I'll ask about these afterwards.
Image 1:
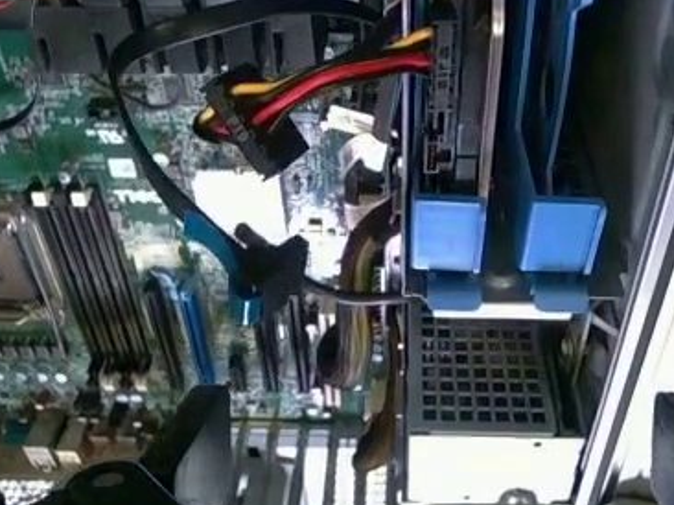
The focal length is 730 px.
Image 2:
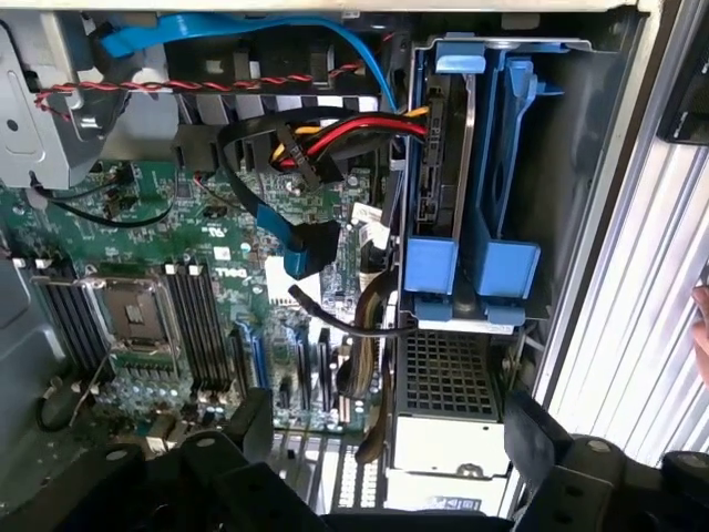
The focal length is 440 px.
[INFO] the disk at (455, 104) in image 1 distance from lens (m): 0.185
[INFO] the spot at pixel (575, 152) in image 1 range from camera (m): 0.246
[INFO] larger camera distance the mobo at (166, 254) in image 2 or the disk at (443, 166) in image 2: mobo
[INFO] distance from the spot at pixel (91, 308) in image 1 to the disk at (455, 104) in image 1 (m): 0.321
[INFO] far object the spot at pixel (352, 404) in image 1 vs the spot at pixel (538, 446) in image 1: spot at pixel (352, 404) in image 1
